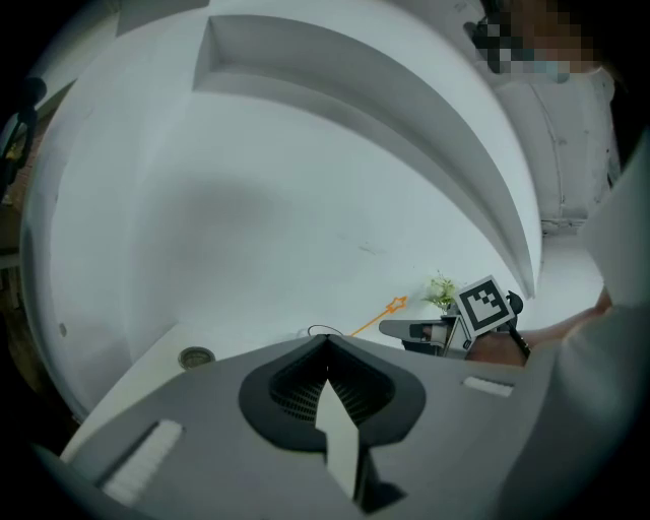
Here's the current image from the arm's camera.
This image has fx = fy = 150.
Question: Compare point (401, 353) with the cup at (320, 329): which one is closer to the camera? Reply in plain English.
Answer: It looks like point (401, 353) is nearer.

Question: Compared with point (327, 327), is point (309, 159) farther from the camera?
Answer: nope

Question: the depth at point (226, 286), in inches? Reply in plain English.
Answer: I'd say 11.0 inches.

